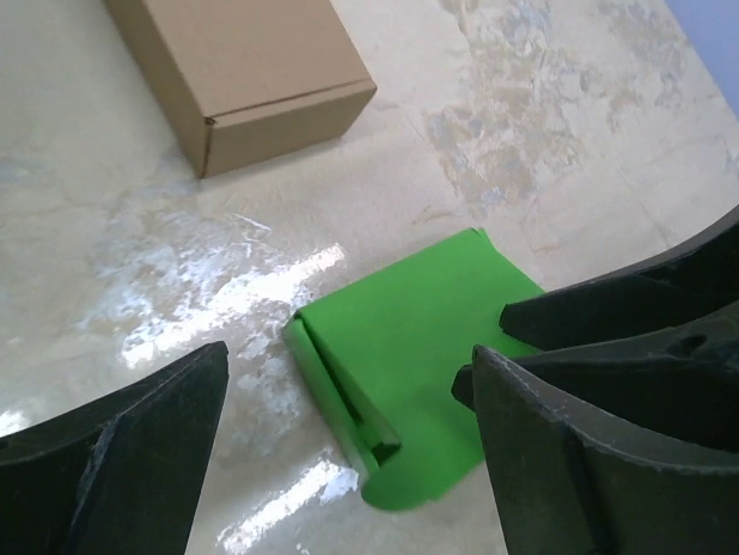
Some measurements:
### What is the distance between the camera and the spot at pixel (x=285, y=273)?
Somewhere near 249 millimetres.

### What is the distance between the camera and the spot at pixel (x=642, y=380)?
Somewhere near 128 millimetres.

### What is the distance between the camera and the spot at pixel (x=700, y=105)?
Somewhere near 469 millimetres.

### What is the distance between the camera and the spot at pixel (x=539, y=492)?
Somewhere near 88 millimetres.

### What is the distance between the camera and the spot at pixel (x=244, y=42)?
Somewhere near 214 millimetres.

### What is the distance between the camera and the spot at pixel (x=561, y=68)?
Somewhere near 392 millimetres.

